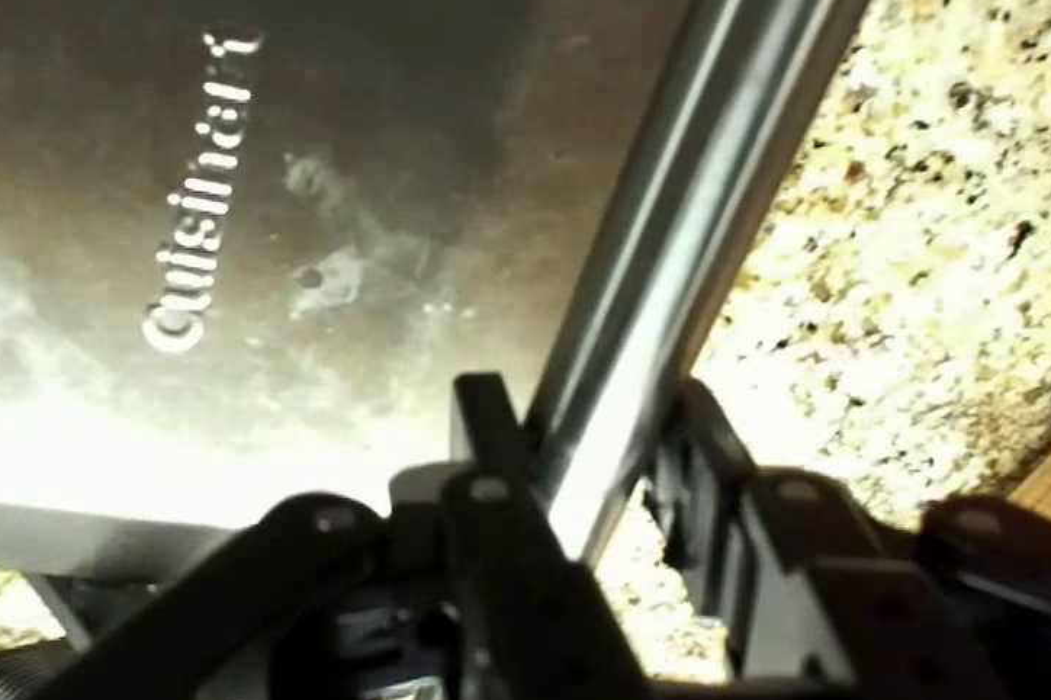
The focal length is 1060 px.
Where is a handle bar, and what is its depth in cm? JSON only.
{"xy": [713, 159], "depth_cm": 13.4}
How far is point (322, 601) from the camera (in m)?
0.111
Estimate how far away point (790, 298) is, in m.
0.541
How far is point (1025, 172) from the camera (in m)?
0.520
